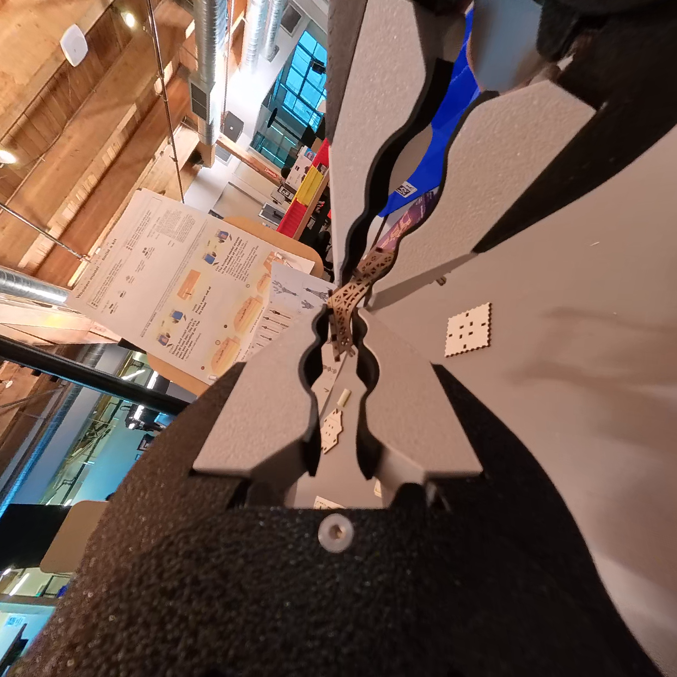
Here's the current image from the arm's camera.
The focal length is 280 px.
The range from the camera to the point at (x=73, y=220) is 436 cm.
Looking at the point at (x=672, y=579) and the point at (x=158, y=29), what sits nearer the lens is the point at (x=672, y=579).
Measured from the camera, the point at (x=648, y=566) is 12 cm away.
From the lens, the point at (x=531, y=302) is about 23 cm away.
